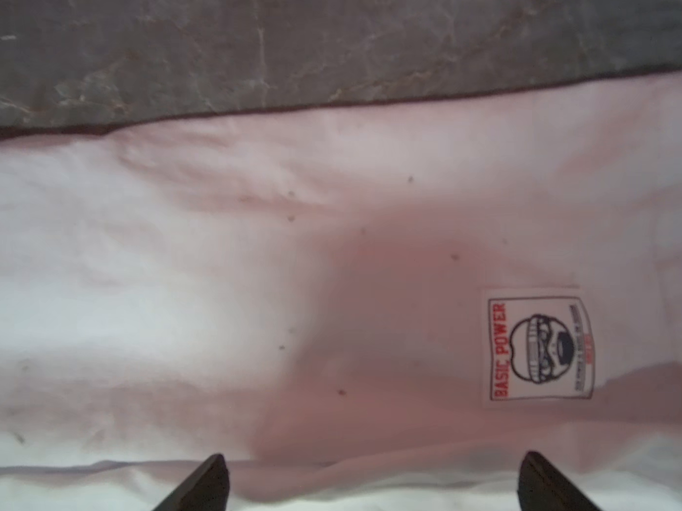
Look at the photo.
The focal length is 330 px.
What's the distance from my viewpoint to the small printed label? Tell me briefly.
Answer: Close to 0.120 m.
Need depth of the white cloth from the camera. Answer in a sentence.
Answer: I'd say 0.120 m.
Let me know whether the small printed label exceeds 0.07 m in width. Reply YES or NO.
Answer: NO.
